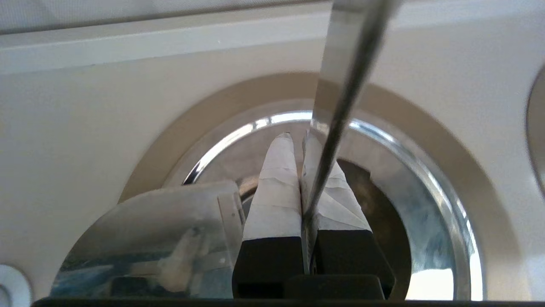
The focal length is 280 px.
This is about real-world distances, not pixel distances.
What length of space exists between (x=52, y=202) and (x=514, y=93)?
42.8 cm

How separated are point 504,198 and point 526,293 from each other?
72 mm

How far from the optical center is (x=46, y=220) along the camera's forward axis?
8.29 inches

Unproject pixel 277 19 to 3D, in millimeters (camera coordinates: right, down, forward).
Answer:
(5, -133, 266)

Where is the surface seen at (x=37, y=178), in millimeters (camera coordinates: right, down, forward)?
(-191, 17, 223)

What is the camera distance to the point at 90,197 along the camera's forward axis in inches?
8.64

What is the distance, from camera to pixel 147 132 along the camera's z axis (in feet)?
0.801

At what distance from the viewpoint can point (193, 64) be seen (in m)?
0.274

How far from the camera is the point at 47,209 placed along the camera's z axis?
21.4 cm

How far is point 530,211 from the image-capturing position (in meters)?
0.228

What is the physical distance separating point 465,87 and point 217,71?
247 mm

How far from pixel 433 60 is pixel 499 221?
16.5cm

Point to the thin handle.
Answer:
(340, 106)

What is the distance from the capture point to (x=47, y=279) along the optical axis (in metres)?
0.195

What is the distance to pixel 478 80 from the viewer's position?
0.905 feet
